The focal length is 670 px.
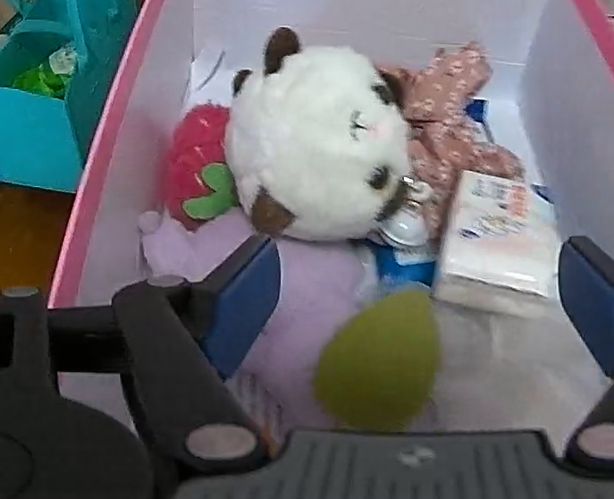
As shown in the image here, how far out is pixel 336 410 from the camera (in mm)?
221

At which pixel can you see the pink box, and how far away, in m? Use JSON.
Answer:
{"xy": [109, 114], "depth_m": 0.210}

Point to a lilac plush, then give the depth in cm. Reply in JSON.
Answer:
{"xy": [307, 288], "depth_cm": 26.2}

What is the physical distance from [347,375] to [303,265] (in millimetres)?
59

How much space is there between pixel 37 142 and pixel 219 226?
0.694 metres

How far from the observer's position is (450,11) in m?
0.341

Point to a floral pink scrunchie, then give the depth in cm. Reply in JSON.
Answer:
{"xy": [450, 114], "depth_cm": 30.6}

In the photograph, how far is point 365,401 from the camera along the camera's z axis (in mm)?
219

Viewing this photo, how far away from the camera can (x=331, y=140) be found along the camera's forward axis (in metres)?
0.231

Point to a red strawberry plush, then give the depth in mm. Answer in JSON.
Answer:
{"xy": [194, 172], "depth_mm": 296}

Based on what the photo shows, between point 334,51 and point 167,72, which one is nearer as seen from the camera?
point 334,51

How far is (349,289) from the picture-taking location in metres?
0.263

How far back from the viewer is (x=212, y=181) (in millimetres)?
295

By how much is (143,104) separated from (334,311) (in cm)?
11.1

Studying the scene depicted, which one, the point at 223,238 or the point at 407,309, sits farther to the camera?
the point at 223,238

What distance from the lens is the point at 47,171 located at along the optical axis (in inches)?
35.87

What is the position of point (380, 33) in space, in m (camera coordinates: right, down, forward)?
(0.040, -0.120, 0.356)

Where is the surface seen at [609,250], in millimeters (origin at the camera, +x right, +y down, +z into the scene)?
(130, 5, 270)

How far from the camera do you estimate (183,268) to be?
0.875ft

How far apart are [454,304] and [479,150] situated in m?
0.088

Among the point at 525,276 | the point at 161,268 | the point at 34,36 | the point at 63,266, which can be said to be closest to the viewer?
the point at 63,266
